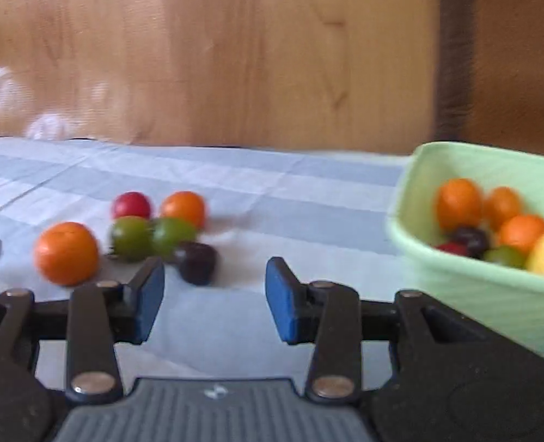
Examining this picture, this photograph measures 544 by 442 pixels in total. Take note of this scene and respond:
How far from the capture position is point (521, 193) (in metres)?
0.269

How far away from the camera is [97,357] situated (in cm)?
6.3

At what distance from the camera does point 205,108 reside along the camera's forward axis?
0.447 meters

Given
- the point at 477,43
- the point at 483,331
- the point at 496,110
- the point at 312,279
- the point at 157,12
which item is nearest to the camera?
the point at 483,331

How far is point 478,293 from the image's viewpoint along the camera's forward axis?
159mm

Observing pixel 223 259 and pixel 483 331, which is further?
pixel 223 259

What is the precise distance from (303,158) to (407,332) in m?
0.360

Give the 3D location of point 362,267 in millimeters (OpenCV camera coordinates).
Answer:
(56, 29, 243)

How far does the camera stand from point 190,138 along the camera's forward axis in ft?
1.530

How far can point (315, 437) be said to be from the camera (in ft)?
0.160

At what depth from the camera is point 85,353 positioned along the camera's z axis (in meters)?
0.063

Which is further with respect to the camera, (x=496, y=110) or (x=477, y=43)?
(x=496, y=110)

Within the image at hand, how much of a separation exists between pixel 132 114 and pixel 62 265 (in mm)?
315

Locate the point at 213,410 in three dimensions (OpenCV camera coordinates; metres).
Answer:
(-0.007, 0.027, 0.052)

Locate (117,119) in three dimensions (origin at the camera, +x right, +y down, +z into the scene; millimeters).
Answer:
(-196, -129, 482)

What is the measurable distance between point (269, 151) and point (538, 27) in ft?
1.053

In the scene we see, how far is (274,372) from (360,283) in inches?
3.18

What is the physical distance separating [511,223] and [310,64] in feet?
0.873

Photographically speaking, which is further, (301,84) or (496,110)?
(301,84)

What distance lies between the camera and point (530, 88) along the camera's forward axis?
32.7 cm

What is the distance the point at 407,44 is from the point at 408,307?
34.3 cm

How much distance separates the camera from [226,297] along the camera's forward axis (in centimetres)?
21.9

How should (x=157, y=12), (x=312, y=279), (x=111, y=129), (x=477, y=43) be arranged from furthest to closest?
1. (x=111, y=129)
2. (x=157, y=12)
3. (x=477, y=43)
4. (x=312, y=279)
